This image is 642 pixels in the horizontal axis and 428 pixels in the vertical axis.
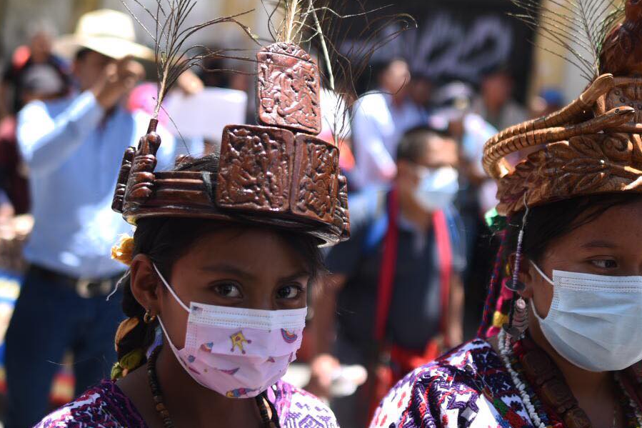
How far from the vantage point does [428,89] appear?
28.9ft

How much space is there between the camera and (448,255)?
3.91 metres

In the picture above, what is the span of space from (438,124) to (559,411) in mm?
3811

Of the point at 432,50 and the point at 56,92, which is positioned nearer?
the point at 56,92

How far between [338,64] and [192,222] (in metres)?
0.52

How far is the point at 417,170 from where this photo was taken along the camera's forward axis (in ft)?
12.8

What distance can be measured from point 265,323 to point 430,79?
8384mm

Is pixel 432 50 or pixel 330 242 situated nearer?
pixel 330 242

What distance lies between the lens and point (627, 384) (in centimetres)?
192

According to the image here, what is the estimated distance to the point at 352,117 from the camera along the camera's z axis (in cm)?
188

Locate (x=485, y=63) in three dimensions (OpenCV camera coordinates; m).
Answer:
(1.84, -1.68, 9.41)

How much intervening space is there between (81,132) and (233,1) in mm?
7845

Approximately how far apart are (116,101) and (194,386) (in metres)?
1.77

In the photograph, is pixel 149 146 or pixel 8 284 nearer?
pixel 149 146

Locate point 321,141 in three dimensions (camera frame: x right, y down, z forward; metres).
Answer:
(0.00, -0.14, 1.60)

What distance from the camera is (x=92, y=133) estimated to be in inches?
135

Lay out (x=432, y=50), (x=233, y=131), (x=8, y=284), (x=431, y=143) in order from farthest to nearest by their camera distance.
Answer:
(x=432, y=50)
(x=8, y=284)
(x=431, y=143)
(x=233, y=131)

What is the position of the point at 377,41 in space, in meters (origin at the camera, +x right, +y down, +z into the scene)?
(0.13, -0.39, 1.91)

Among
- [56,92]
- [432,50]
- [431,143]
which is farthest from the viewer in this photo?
[432,50]

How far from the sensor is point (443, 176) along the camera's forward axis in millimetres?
3898

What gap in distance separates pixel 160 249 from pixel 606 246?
0.90 metres

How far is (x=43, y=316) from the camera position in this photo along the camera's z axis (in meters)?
3.24

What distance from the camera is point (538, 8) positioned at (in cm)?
192
